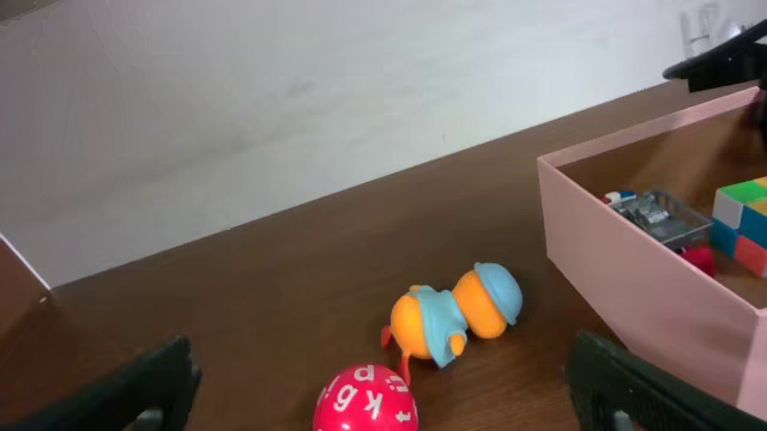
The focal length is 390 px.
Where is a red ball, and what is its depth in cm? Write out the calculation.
Position in the image: (366, 401)
Opposite edges: (318, 397), (414, 397)
Size in the image = 414 - 318 = 96 px
Actual size ≈ 5.6 cm
Depth = focal length · actual size / size in the image = 390 · 5.6 / 96 = 22.8 cm
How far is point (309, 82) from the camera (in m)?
0.552
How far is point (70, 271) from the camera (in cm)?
64.0
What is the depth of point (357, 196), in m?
0.590
